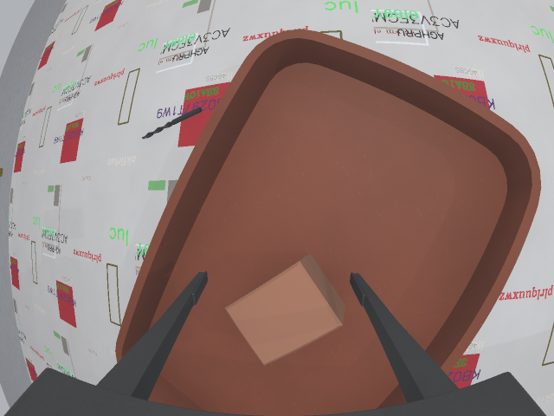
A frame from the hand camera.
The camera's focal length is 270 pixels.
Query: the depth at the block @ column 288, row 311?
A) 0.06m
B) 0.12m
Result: B)
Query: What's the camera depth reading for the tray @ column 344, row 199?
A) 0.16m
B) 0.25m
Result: A)
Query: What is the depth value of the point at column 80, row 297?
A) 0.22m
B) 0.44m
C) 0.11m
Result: A)
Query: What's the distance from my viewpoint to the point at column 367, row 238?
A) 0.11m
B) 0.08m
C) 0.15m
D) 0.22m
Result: C)
